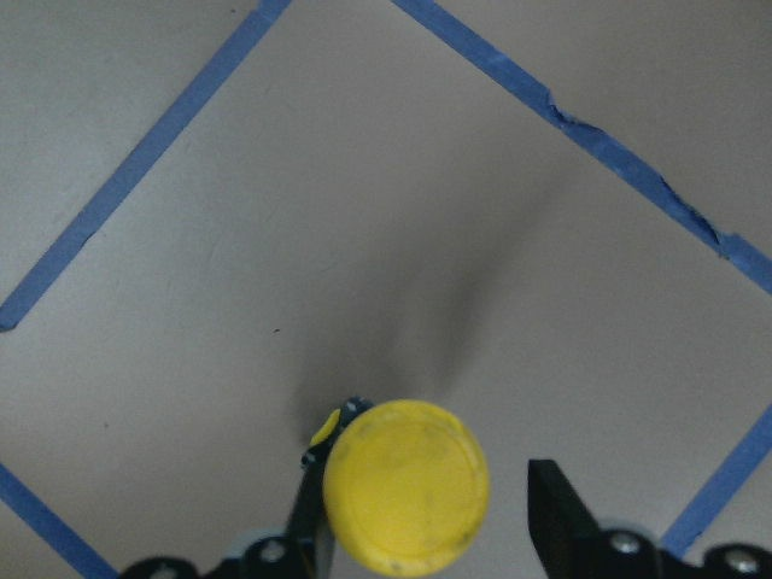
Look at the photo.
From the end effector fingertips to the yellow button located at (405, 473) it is 1.2 in.
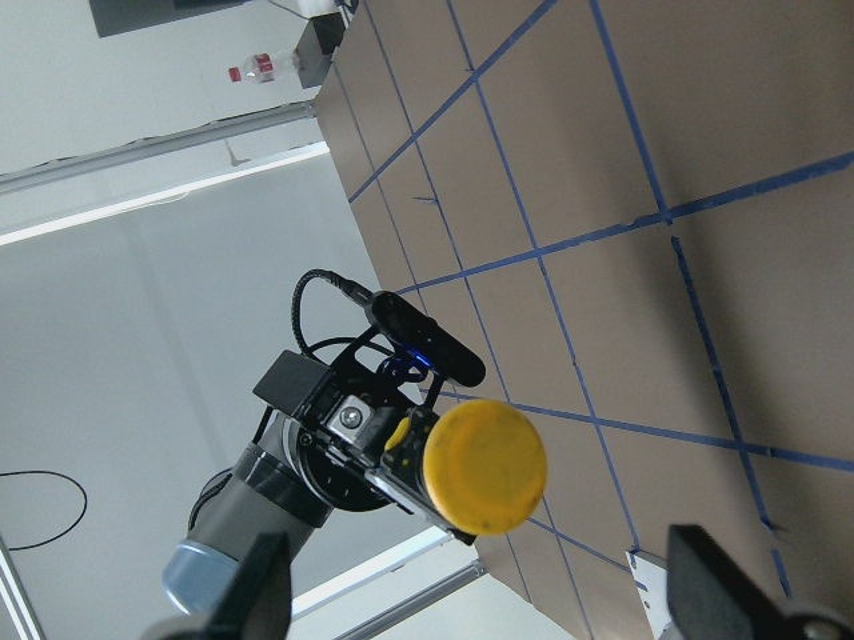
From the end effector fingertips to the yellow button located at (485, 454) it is 4.2 in.
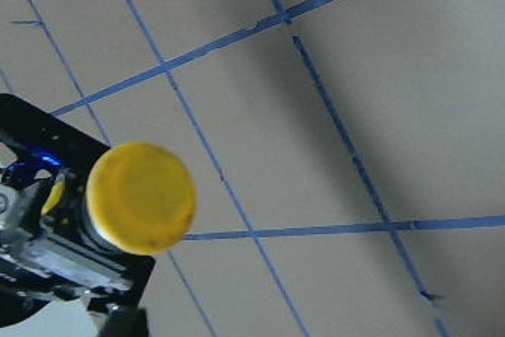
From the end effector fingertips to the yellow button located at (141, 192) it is 8.1 in.
